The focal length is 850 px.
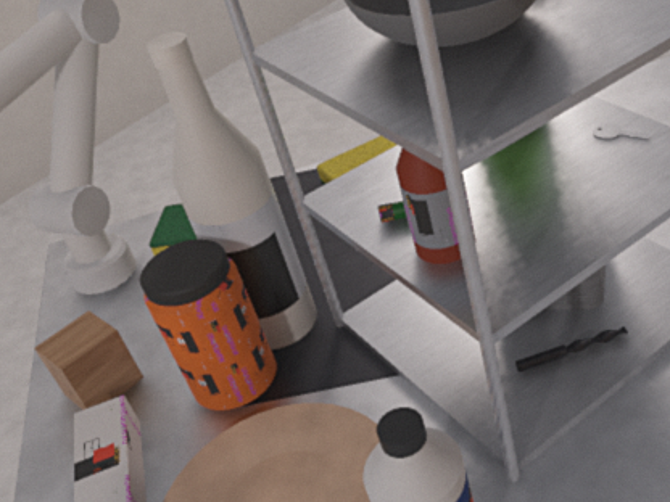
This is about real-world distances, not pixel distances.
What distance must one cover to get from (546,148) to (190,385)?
37.0 centimetres

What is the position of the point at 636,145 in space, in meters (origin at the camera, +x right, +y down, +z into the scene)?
(0.253, -0.089, 0.683)

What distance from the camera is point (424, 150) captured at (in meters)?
0.492

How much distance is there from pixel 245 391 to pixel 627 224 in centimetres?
36.1

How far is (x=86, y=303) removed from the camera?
3.158 ft

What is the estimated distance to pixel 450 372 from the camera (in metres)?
0.731

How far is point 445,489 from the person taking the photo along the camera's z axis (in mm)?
535

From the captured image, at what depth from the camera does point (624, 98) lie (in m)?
1.024

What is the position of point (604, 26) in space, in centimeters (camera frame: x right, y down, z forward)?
(18.5, -15.5, 56.0)

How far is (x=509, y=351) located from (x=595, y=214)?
6.41 inches

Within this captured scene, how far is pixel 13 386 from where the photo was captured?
2327 millimetres

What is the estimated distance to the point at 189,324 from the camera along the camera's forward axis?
2.332ft

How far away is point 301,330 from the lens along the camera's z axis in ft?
2.712
